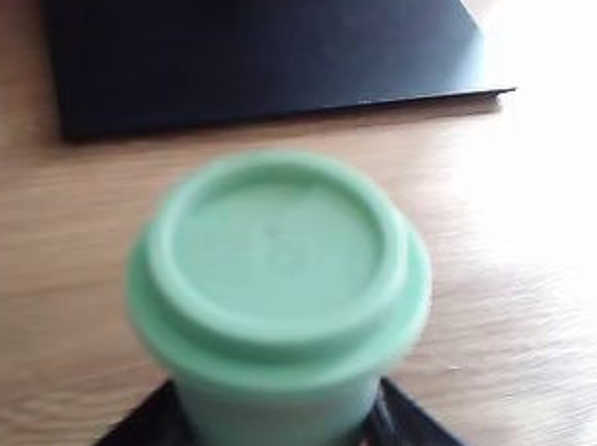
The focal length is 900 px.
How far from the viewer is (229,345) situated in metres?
0.084

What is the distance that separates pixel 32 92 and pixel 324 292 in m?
0.284

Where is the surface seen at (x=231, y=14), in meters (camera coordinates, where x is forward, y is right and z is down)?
(0.382, -0.029, -0.089)

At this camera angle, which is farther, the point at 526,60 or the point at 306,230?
the point at 526,60

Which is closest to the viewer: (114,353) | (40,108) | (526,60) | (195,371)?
(195,371)

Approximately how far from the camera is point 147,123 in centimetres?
32.6

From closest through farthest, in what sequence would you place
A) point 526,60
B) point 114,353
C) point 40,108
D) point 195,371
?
1. point 195,371
2. point 114,353
3. point 40,108
4. point 526,60

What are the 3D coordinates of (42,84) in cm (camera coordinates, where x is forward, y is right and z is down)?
(34.8, -10.1, -5.5)

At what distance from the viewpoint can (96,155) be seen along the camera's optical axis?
0.322 metres

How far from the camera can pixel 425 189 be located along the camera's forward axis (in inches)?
12.86

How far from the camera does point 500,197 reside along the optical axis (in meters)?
0.327

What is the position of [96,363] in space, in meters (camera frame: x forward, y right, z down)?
(0.257, -0.058, 0.041)

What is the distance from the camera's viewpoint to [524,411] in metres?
0.262

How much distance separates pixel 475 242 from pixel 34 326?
0.481 ft

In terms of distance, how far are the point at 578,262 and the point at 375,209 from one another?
0.757 ft

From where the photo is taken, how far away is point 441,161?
339 mm

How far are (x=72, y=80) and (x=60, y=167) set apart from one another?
44 millimetres

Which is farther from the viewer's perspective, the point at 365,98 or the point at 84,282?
the point at 365,98

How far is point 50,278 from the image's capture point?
0.911 feet

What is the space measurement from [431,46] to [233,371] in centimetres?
31.4

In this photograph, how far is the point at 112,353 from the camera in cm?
26.0

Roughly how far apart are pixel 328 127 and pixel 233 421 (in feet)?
0.839
